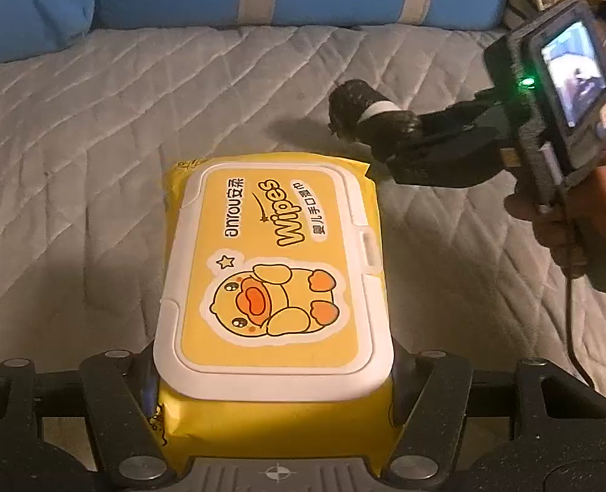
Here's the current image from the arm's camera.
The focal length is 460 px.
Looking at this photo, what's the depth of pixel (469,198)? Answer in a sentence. It's roughly 393 mm from the lens.
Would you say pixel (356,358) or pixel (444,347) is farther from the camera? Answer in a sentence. Pixel (444,347) sits farther back.
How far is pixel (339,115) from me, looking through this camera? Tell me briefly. About 384 mm from the camera.
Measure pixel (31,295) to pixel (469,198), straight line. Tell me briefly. Around 365 mm.
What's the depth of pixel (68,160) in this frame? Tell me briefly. Estimated at 352 mm.
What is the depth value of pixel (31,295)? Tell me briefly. Depth: 275 mm.
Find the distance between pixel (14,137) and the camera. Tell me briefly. Depth: 359 mm.
